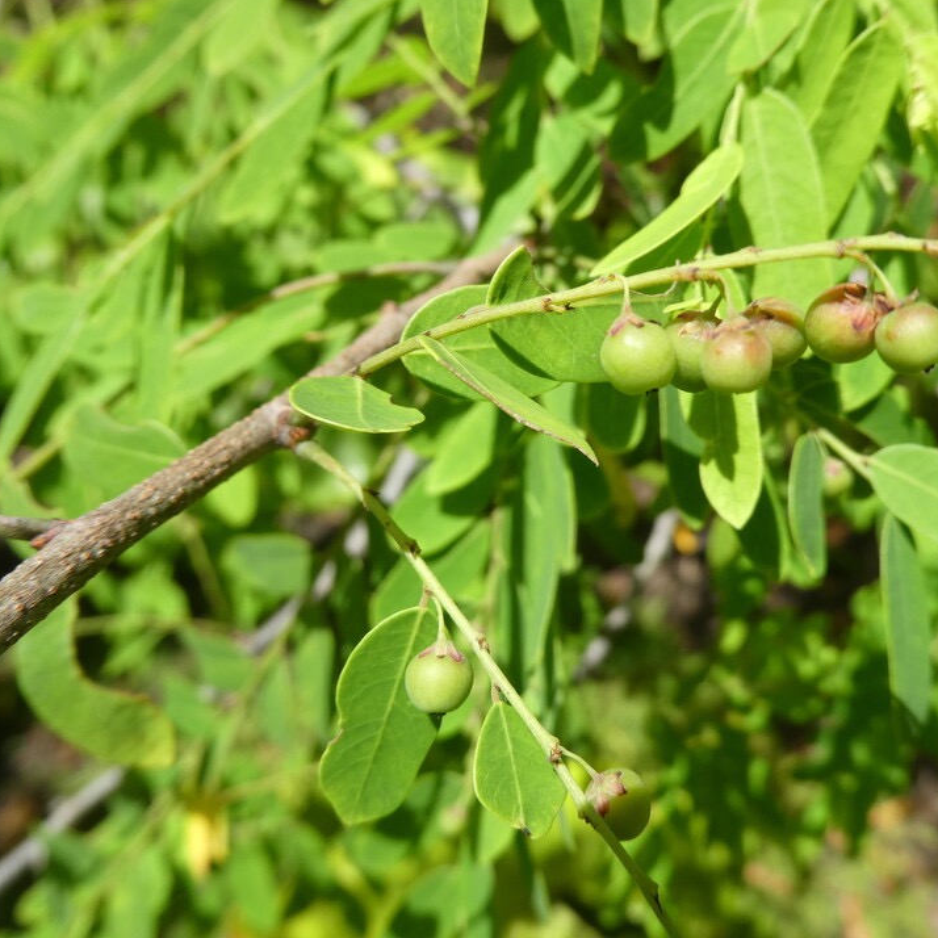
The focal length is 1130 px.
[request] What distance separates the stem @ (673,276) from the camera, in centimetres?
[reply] 10
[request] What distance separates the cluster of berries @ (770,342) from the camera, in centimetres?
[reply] 11
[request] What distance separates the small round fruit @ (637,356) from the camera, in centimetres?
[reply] 10
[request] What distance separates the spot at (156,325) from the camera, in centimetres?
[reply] 17
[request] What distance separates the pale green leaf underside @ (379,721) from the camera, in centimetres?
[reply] 12
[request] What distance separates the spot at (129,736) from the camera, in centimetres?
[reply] 15
